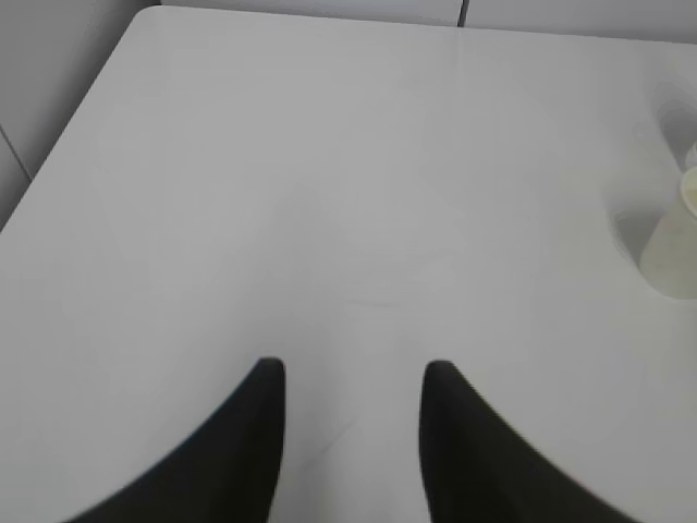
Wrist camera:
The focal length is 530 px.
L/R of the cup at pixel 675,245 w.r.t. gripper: right
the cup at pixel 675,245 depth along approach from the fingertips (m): 0.271
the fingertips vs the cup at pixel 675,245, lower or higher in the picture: lower
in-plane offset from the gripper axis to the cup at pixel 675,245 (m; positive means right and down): 0.235, 0.067
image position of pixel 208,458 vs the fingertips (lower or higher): lower
